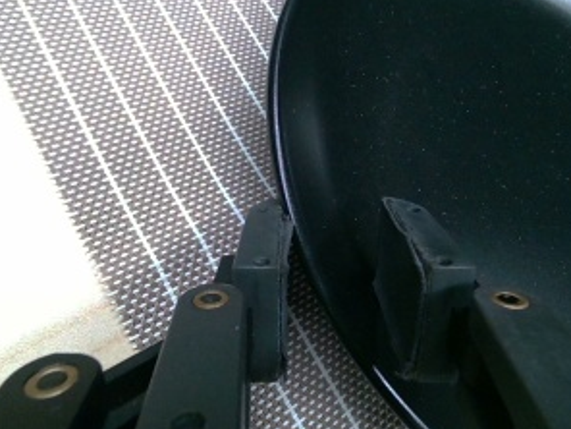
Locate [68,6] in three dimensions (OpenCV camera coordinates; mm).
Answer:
(-68, -65, 132)

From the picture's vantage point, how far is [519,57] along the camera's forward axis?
0.596 ft

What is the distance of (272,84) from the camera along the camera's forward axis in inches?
4.48

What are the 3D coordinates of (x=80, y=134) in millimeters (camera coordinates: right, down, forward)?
(-58, -23, 120)

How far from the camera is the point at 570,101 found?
0.184 metres

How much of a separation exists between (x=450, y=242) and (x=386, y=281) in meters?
0.018

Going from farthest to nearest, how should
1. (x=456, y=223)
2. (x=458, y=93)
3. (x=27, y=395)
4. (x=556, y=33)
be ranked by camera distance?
(x=556, y=33) > (x=458, y=93) > (x=456, y=223) > (x=27, y=395)

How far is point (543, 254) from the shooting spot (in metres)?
0.150

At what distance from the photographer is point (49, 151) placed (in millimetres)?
115

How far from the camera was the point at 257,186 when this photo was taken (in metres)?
0.132

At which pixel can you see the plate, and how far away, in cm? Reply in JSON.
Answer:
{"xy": [516, 128], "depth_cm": 17.0}

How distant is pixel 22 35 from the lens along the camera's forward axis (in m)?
0.123

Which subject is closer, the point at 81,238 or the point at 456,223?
the point at 81,238

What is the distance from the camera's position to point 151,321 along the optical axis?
109mm

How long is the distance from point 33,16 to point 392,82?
120 millimetres

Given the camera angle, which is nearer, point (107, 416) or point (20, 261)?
point (107, 416)

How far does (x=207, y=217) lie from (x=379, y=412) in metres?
0.074
